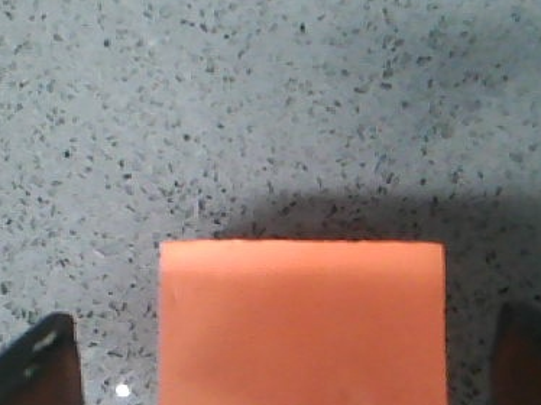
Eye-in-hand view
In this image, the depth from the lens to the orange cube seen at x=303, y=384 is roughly 14.5 centimetres.
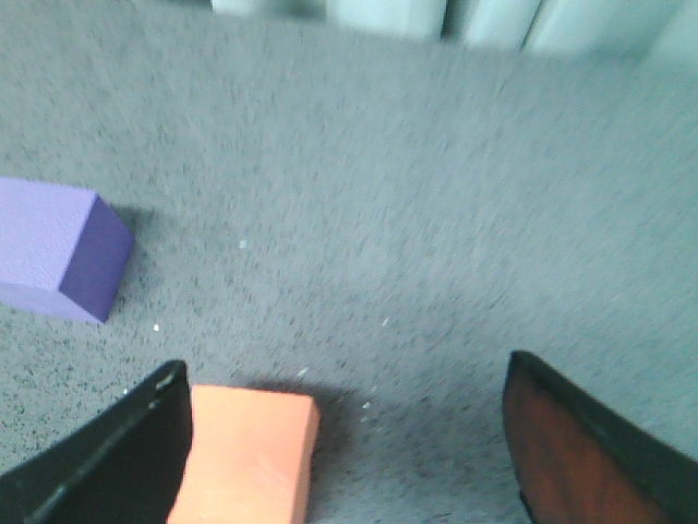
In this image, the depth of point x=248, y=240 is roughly 36.0 centimetres.
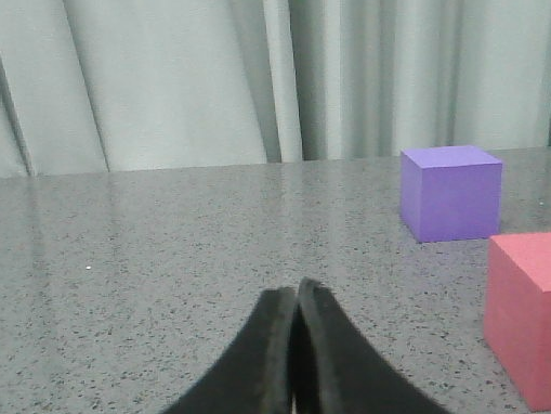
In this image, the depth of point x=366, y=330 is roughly 29.8 centimetres.
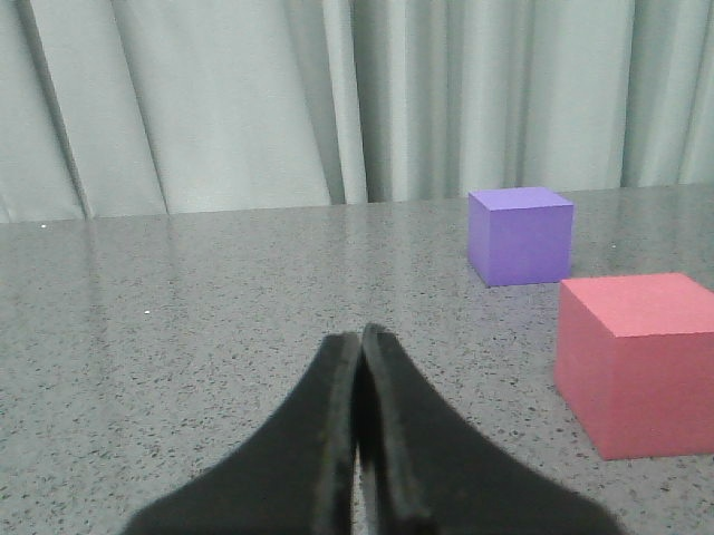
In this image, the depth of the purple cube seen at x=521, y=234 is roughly 39.5 centimetres.
